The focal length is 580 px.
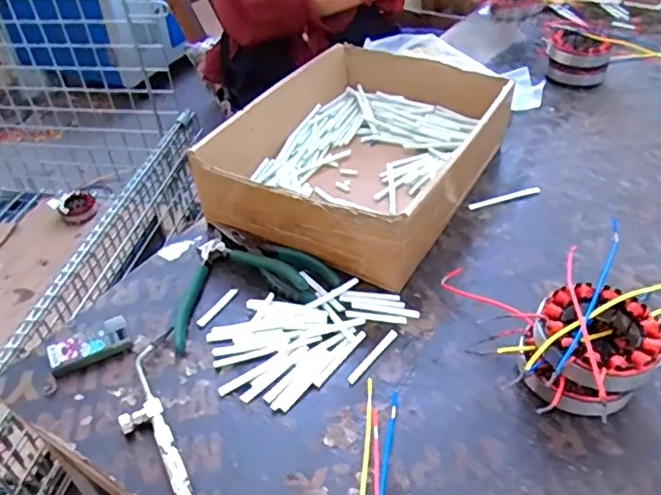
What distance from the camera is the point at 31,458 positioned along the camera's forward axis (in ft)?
2.69

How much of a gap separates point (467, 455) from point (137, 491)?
0.769 feet

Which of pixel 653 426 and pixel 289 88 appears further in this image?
pixel 289 88

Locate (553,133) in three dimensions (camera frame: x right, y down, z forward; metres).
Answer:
(0.290, -0.149, 0.748)

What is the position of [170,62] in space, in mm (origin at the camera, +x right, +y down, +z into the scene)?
(-349, -403, 1253)

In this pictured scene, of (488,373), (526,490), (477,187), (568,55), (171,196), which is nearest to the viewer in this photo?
(526,490)

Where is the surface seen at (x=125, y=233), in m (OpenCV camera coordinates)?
(-0.365, -0.025, 1.025)

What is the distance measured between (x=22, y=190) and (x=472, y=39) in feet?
4.03

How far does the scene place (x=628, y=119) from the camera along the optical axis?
766 millimetres

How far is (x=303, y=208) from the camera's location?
518 millimetres

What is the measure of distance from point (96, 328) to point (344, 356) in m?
0.22

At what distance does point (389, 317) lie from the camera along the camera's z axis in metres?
0.51

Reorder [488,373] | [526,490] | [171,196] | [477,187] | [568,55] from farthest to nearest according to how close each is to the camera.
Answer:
[171,196]
[568,55]
[477,187]
[488,373]
[526,490]

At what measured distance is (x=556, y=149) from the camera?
28.45 inches

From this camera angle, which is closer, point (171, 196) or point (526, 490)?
point (526, 490)

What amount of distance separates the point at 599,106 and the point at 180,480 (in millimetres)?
715

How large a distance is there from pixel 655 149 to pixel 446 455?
51.1 centimetres

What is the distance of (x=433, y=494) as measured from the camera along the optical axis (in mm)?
396

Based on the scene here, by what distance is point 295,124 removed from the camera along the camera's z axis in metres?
0.71

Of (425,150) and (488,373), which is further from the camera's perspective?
(425,150)

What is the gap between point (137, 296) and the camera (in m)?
0.54

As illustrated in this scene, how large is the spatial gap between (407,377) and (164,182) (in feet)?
2.69

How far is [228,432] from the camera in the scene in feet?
1.44
